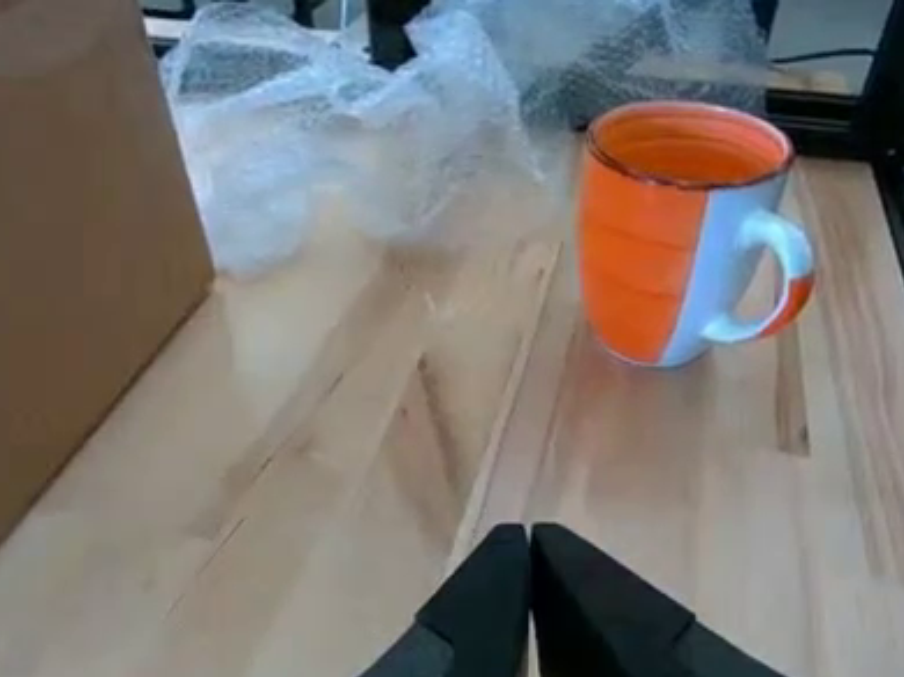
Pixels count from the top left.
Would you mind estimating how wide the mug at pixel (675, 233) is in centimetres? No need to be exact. 10
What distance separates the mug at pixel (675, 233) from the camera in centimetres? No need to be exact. 33
